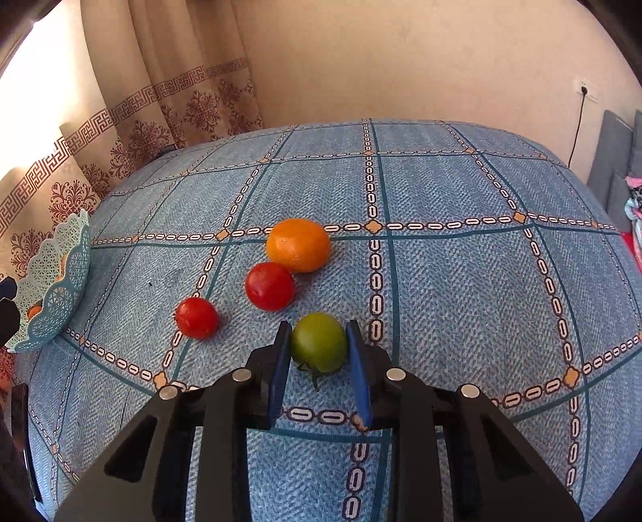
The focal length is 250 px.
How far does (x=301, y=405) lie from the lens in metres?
0.109

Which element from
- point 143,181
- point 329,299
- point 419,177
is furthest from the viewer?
point 143,181

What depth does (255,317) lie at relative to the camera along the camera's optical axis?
0.147m

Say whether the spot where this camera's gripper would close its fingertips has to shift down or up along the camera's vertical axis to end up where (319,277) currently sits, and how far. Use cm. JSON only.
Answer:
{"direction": "up", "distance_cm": 2.8}

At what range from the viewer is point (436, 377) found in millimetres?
105

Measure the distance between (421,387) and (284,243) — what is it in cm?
10.7

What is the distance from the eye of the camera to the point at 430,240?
0.533 ft

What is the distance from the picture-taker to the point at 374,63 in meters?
0.670

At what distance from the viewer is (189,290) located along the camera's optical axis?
0.169 meters

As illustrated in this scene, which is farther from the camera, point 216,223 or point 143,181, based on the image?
point 143,181

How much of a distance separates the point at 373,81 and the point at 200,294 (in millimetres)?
954

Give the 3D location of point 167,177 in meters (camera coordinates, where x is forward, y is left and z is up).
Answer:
(0.312, 0.232, 0.134)

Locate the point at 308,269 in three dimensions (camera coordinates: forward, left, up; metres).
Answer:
(0.149, 0.006, -0.003)

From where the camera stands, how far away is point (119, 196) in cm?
32.4

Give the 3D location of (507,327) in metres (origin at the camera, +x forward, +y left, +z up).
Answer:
(0.108, -0.109, -0.036)

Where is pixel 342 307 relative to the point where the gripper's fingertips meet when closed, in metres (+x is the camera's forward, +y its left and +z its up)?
(0.012, -0.012, 0.012)

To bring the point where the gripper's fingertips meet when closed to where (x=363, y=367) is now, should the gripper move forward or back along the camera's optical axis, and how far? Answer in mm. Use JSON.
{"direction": "back", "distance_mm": 44}

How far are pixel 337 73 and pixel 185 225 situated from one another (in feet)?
2.885

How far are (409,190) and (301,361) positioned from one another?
0.166 metres

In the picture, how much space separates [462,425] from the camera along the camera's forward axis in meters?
0.053

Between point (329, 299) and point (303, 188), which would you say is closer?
point (329, 299)

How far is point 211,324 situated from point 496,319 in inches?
6.60

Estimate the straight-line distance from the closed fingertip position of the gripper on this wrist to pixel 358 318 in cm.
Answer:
2.3

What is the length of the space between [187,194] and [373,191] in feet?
0.697

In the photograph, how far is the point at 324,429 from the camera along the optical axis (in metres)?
0.099

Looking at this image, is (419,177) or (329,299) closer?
(329,299)

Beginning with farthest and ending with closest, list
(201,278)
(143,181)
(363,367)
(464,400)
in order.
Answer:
(143,181), (201,278), (363,367), (464,400)
